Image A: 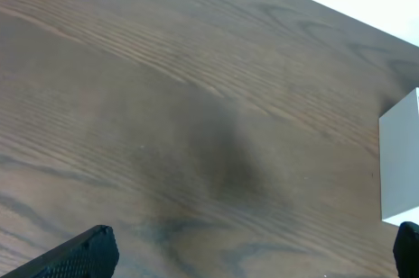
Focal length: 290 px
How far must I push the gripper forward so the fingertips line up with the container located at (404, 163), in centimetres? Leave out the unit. 28.1
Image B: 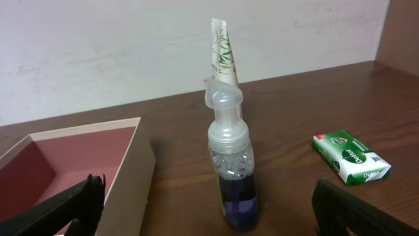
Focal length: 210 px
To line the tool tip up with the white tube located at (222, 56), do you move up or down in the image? up
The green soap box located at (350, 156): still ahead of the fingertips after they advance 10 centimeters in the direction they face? Yes
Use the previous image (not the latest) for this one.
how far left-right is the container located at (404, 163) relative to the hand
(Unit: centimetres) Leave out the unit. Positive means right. +21.9
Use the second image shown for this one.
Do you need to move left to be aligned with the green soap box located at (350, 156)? No
